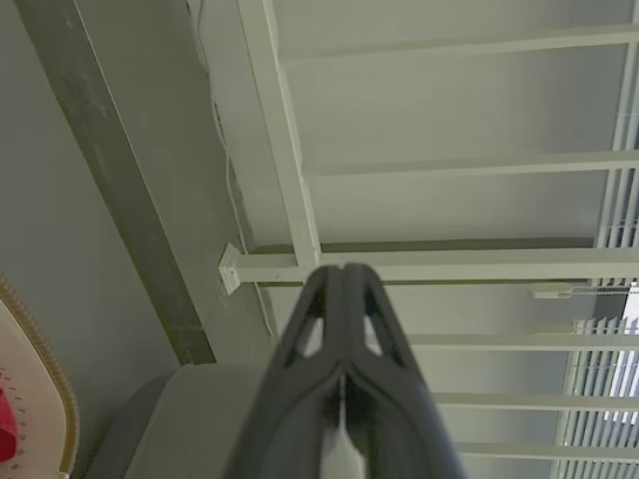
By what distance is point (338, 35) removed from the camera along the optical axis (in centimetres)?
100.1

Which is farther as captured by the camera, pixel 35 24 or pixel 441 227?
pixel 441 227

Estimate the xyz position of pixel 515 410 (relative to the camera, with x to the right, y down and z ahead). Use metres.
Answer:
(0.431, 0.377, 1.258)

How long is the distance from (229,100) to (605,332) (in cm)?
84.2

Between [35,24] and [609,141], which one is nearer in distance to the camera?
[35,24]

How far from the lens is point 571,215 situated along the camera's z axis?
3.398 ft

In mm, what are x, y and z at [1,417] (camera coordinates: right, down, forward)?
(-280, 157, 499)

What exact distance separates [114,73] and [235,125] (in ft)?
1.23

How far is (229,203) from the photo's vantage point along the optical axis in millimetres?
1127

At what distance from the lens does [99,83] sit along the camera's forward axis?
717 mm

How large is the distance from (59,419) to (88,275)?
291 mm

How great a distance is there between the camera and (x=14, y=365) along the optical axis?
50.0 centimetres

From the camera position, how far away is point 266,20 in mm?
774

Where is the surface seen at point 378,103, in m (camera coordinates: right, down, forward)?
(0.101, -0.232, 0.986)

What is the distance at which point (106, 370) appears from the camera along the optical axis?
811 mm

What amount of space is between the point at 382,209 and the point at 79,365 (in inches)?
23.80

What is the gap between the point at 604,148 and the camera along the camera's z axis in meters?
0.94

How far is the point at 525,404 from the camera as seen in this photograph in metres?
1.21

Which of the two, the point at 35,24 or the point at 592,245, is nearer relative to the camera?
the point at 35,24

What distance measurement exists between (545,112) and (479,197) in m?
0.19

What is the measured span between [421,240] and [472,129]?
25.9cm
